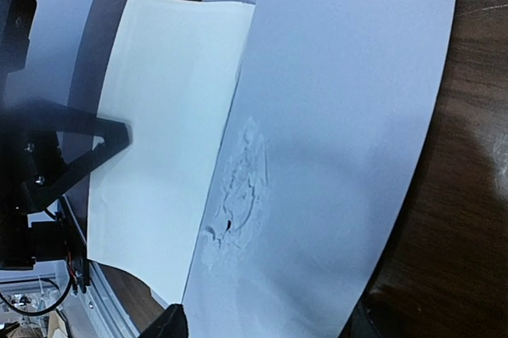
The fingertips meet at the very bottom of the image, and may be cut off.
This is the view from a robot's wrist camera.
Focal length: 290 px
Question: Tell me whether the envelope near (347, 42) or the white paper near (172, 74) is closer to the end effector's fingertips.
Answer: The envelope.

